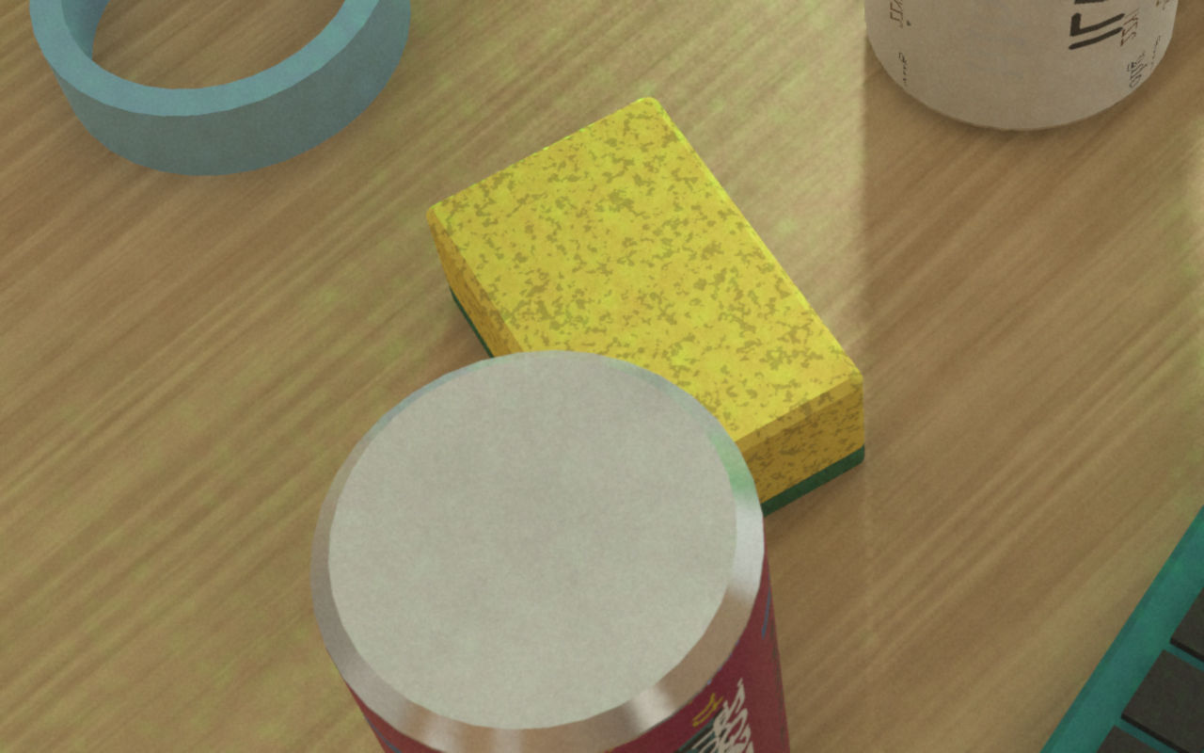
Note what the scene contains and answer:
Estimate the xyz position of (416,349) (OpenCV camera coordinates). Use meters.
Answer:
(-0.043, -0.006, 0.492)

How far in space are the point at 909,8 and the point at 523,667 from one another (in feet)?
0.71

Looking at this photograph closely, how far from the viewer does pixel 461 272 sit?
1.513ft

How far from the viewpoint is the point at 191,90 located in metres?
0.51

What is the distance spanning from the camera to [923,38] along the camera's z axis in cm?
48.5

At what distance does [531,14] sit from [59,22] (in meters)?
0.12

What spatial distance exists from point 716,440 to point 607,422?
0.060 ft

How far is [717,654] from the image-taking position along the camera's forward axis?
0.33 meters

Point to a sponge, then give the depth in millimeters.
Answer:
(656, 291), 451 millimeters

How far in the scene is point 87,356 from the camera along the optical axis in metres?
0.50

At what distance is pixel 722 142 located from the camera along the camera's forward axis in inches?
20.18

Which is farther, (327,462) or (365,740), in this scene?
(327,462)

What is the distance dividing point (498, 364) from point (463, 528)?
3.1 cm

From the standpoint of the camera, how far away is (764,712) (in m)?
0.37

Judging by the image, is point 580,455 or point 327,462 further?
point 327,462

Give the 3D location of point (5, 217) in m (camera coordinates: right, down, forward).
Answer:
(-0.148, -0.039, 0.527)

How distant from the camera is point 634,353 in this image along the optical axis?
443 mm

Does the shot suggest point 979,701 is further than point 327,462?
No
